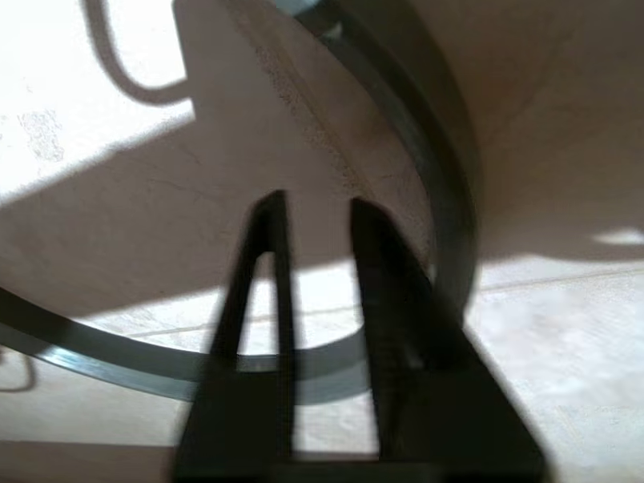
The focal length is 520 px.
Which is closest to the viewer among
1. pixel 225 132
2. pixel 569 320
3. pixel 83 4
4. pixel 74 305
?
pixel 83 4

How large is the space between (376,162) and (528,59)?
4.3 centimetres

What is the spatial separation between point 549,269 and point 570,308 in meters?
0.02

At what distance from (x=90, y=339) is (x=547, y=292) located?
0.20 meters

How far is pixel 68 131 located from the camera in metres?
0.13

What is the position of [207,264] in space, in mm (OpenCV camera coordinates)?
(-41, 8, 177)

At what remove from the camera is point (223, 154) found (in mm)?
133

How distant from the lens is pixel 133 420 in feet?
1.19

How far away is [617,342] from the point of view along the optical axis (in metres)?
0.18

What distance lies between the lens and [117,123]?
0.13 meters

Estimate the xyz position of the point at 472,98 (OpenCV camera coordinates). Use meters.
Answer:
(0.031, -0.030, 0.110)

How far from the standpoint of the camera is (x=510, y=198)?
0.433 ft

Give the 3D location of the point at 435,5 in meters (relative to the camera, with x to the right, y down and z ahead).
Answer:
(0.020, -0.043, 0.095)

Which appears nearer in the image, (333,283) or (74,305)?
(333,283)

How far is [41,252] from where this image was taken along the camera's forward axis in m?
0.19

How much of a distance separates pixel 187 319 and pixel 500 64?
160 millimetres

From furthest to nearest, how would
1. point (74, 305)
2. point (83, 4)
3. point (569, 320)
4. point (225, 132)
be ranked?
1. point (74, 305)
2. point (569, 320)
3. point (225, 132)
4. point (83, 4)

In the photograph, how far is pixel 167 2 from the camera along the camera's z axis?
0.331 ft

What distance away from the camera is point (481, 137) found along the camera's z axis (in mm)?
118

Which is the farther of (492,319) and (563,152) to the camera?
(492,319)

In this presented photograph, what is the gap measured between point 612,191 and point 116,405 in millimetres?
324

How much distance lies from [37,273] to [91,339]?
0.177 ft

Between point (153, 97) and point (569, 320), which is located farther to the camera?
point (569, 320)
